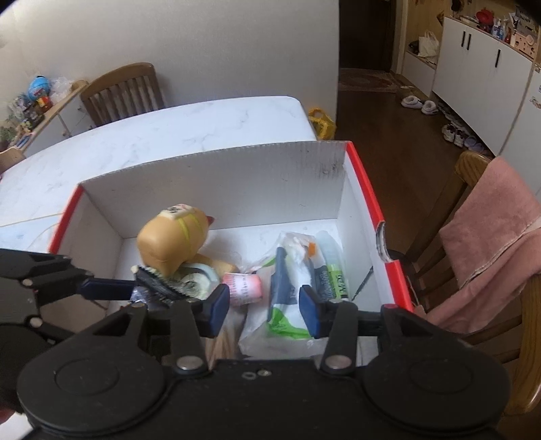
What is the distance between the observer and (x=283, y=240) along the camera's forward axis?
8.11 inches

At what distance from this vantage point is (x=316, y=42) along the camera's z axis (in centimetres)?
92.2

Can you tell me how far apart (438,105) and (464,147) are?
0.57 meters

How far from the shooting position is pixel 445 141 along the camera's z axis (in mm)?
1548

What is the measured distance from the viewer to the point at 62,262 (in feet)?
0.49

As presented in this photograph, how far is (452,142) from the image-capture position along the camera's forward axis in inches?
60.36

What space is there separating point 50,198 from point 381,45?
3.15 m

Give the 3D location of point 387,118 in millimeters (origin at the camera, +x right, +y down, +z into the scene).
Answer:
(1002, -928, 1758)

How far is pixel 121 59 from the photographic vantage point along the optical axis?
87.5 cm

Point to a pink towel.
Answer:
(490,230)

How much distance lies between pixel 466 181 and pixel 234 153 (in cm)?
43.1

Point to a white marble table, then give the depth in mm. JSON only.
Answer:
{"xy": [169, 135], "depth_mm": 441}

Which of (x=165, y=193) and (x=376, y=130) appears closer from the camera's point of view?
(x=165, y=193)

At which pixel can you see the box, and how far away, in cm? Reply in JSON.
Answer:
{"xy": [237, 179], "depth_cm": 23.6}

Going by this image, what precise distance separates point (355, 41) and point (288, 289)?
294.9cm

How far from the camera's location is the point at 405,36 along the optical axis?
178.4cm

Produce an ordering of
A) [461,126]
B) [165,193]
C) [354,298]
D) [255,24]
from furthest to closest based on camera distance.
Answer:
[461,126] > [255,24] > [165,193] > [354,298]

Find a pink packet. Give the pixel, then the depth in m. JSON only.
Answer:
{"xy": [242, 288], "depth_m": 0.189}

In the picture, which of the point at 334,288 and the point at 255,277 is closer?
the point at 255,277

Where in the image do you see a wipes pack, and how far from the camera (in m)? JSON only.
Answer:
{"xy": [287, 291], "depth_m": 0.175}

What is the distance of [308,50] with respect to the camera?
0.96m

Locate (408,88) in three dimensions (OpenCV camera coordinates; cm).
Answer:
(145.8, -145.6, 195.8)
